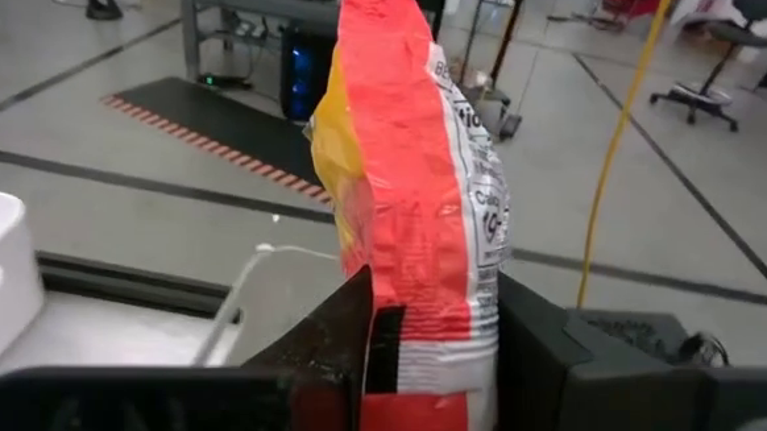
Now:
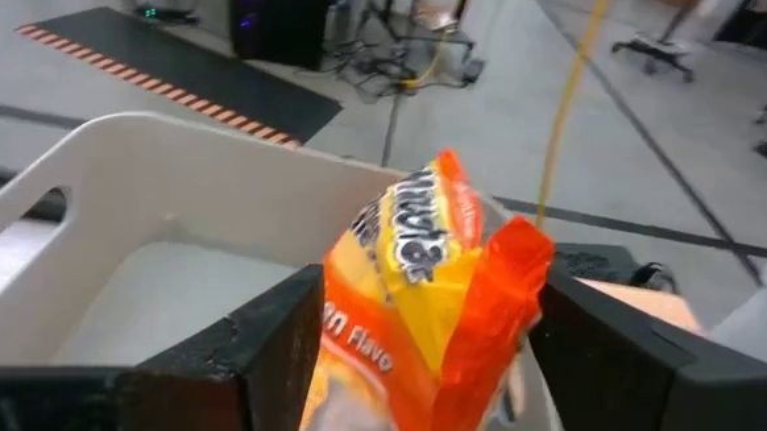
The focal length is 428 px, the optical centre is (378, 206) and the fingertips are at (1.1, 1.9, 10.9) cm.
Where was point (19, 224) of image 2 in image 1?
[182, 317]
